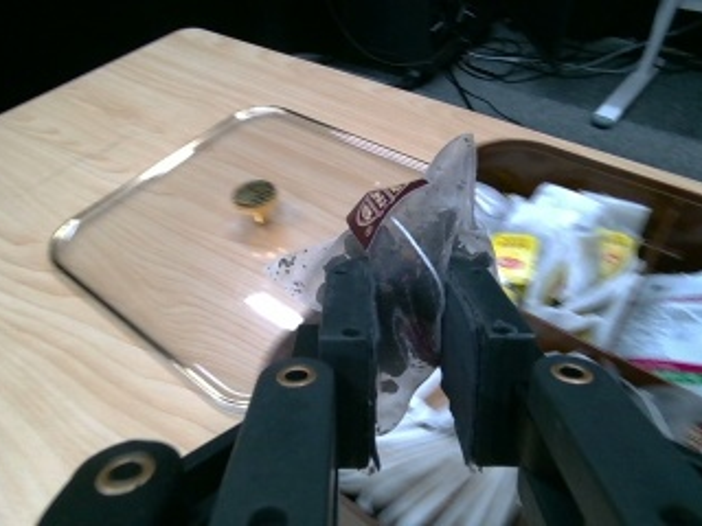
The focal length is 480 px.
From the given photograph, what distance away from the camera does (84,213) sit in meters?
0.396

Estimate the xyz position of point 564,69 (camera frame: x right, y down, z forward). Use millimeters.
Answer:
(796, -722, 1741)

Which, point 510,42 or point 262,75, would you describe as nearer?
point 262,75

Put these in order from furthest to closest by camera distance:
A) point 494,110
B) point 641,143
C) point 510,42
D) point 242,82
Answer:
point 510,42
point 494,110
point 641,143
point 242,82

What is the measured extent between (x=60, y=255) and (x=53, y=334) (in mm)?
77

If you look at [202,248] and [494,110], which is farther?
[494,110]

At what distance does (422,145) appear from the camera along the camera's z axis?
16.78 inches

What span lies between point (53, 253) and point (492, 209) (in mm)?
324

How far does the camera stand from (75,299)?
1.099 feet

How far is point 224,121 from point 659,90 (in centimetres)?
169.9

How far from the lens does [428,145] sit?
0.425 m

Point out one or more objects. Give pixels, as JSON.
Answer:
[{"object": "clear sachet", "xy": [415, 235]}]

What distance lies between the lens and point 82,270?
354 millimetres

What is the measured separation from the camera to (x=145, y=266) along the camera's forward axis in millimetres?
351

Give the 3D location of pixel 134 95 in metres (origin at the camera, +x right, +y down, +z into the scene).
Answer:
(-0.236, -0.184, 0.525)

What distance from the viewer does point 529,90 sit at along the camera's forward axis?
1.666m

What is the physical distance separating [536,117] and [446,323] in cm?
165.5

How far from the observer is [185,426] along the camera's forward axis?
0.267 meters
